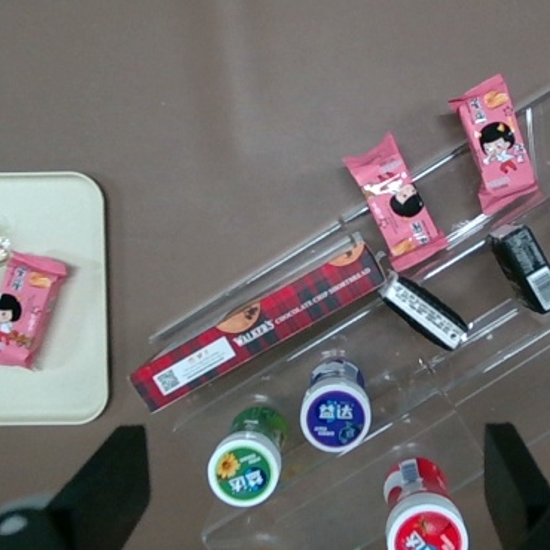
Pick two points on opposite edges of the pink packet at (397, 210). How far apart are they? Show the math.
True size ≈ 11.4 cm
Endpoints: (368, 153), (423, 259)
Size in pixels = √((423 − 368)² + (259 − 153)²) = 119 px
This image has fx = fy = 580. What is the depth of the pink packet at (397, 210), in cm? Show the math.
Depth = focal length × true size ÷ size in pixels = 580 × 11.4 ÷ 119 = 55.6 cm
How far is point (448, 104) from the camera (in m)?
0.61
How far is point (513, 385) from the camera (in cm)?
61.7
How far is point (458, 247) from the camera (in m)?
0.60
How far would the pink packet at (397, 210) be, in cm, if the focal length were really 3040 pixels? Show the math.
Depth = focal length × true size ÷ size in pixels = 3040 × 11.4 ÷ 119 = 291.2 cm
